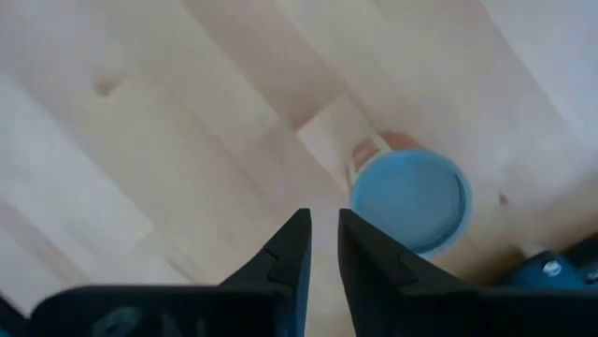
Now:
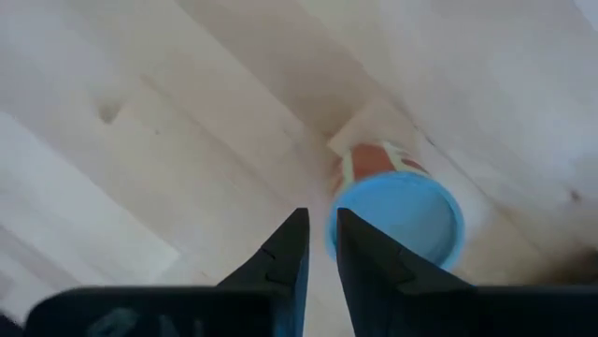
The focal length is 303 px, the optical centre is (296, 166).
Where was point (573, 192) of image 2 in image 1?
[502, 195]
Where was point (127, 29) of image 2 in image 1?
[130, 17]
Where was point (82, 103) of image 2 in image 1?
[82, 78]
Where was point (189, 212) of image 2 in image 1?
[168, 187]
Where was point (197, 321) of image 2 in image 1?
on the gripper
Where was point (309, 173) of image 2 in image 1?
[278, 159]
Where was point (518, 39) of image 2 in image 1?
[459, 59]
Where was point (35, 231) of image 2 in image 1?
[20, 194]
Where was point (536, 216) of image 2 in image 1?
[471, 214]
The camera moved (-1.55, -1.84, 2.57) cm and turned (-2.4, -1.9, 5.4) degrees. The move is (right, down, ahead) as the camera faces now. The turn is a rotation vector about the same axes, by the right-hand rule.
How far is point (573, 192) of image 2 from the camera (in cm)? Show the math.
Match in image 1: (502, 195)
Lens distortion: small
Without the rotation = (502, 195) rotated by (2.4, 1.9, -5.4) degrees = (518, 162)
Shift in x = 518 - 573 = -55 px
Pixels from centre = 518 - 296 = 222 px
Depth = (focal length * move right - pixels from centre * move ahead) / shift = (303 * (-1.55) - 222 * 2.57) / (-55) = (-469.65 - 570.54) / (-55) = -1040.19 / (-55) = 18.9 cm
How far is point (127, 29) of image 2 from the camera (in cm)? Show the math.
Match in image 1: (130, 17)
Lens distortion: small
Without the rotation = (130, 17) rotated by (2.4, 1.9, -5.4) degrees = (126, 20)
Shift in y = 20 - 29 = -9 px, too small to triangulate
Depth by eye ≈ 18.5 cm
